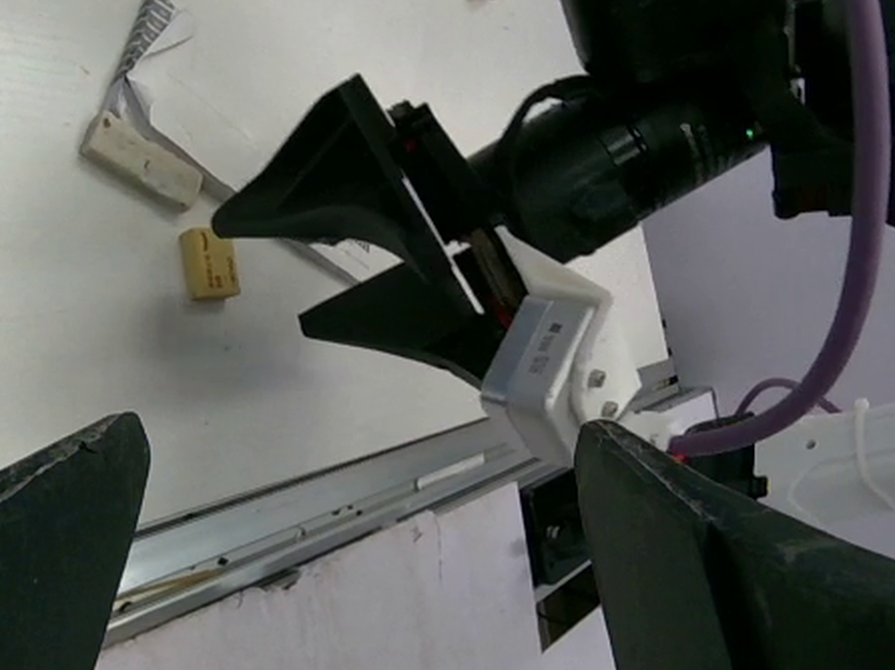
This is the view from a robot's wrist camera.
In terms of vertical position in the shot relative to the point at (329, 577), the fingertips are further up.
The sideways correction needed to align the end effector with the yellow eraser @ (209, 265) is 3 in left.
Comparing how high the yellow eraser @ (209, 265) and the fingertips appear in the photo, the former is higher.
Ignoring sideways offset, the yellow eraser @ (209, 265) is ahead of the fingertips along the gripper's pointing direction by 7 in.
